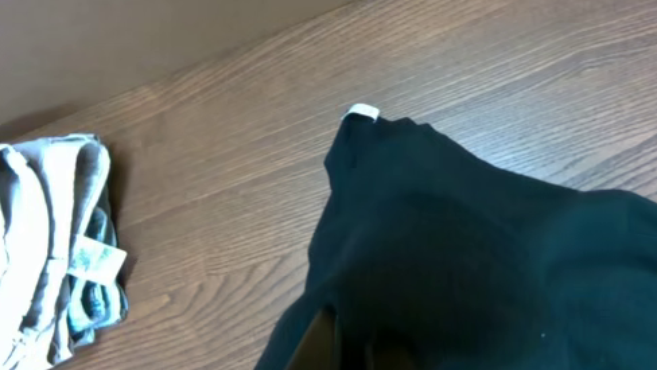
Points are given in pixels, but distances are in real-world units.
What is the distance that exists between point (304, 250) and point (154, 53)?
0.888 feet

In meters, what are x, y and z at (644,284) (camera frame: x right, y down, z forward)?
(0.236, 0.075, 0.311)

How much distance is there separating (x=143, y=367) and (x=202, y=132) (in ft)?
0.843

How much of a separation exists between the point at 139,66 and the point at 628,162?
0.517m

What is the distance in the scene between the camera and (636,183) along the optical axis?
1.260 ft

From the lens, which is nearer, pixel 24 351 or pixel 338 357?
pixel 338 357

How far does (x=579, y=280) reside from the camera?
32.5 cm

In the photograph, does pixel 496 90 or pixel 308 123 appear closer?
pixel 496 90

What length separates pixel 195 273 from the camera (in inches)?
18.67

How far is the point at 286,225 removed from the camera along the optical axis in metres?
0.461

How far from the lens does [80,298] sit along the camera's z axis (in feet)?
1.448

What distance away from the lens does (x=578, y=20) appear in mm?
428

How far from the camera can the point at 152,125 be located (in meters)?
0.528

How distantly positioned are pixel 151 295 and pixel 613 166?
48.4 centimetres

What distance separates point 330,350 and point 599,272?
1.079ft

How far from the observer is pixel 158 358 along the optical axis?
46.5 cm

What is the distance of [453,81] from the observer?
448 millimetres

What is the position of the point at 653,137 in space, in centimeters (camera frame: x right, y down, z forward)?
(30.6, -4.4, 38.8)

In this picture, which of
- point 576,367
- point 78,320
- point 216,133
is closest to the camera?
point 576,367

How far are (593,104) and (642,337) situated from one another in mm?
220

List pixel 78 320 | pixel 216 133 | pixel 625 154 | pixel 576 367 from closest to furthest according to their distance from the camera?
1. pixel 576 367
2. pixel 625 154
3. pixel 78 320
4. pixel 216 133

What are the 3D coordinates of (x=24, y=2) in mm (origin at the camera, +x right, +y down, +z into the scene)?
(-248, -150, 370)

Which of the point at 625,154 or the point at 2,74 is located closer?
the point at 625,154
